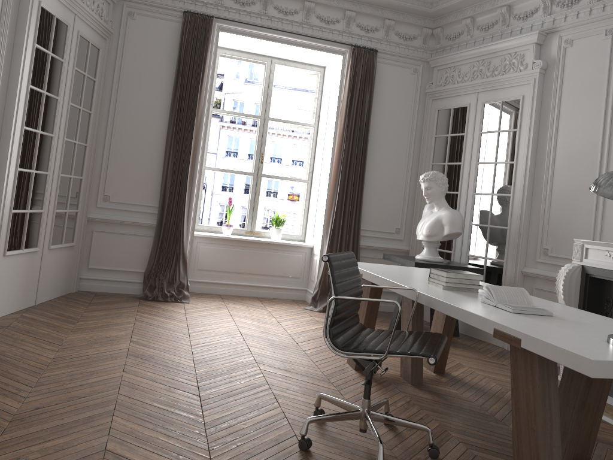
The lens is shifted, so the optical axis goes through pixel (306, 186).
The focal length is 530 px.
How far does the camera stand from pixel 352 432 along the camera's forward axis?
2.76 m

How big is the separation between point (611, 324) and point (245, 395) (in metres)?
1.99

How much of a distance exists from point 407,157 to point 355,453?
4.47 metres

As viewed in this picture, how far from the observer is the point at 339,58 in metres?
6.49

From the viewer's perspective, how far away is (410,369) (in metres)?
3.70

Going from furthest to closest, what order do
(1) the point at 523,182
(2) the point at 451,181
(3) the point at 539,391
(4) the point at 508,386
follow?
1. (2) the point at 451,181
2. (1) the point at 523,182
3. (4) the point at 508,386
4. (3) the point at 539,391

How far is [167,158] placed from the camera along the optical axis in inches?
225

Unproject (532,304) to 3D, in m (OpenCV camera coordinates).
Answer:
(1.16, 0.60, 2.72)

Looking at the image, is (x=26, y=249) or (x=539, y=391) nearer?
(x=539, y=391)

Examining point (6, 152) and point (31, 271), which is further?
point (31, 271)

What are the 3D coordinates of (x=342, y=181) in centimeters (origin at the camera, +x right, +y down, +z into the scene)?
(42, -6, 620)

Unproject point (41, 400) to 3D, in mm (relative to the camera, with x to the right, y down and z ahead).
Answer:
(-1356, 1089, 2702)

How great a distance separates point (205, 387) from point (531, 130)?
3.88 m

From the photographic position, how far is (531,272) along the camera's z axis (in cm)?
503

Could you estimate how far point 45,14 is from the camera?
4312 millimetres

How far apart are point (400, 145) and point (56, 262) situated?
13.2 ft

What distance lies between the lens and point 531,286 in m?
5.07

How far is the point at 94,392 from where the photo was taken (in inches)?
114

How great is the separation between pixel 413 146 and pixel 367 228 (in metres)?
1.18

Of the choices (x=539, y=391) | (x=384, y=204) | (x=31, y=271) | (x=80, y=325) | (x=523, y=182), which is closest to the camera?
(x=539, y=391)

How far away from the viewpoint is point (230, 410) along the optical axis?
9.37 feet

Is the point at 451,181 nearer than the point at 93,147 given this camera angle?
No

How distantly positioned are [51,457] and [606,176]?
2.58 m
